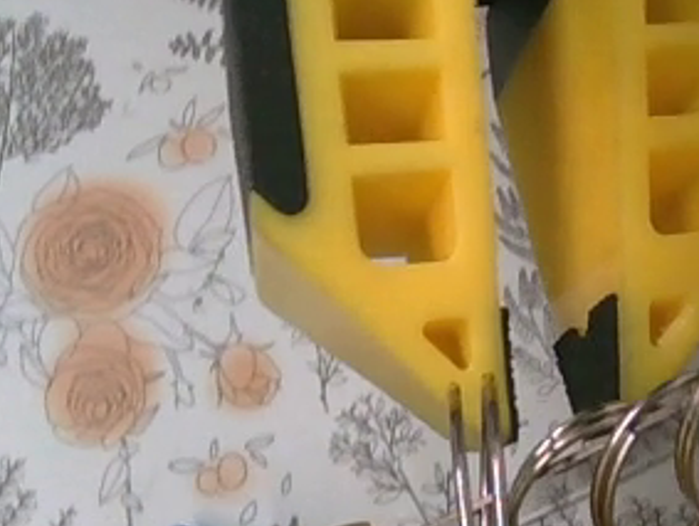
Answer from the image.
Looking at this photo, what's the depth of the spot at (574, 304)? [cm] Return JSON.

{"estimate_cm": 12.1}

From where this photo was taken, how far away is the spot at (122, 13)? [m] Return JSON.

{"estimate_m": 0.314}

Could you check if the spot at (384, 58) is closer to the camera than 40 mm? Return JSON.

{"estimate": false}

